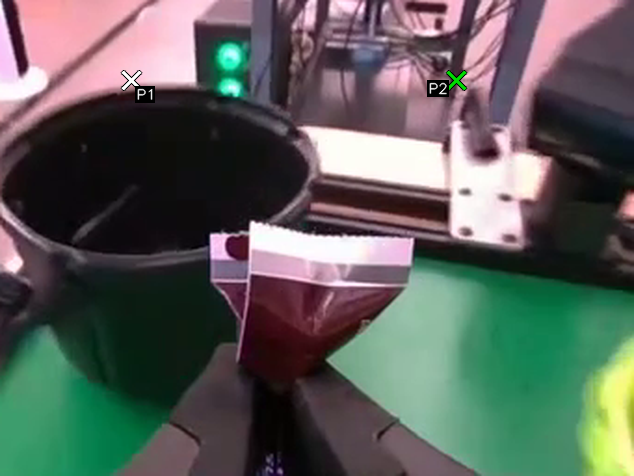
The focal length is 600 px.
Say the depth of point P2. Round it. About 254 cm
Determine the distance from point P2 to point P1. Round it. About 140 cm
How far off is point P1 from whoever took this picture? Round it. About 270 cm
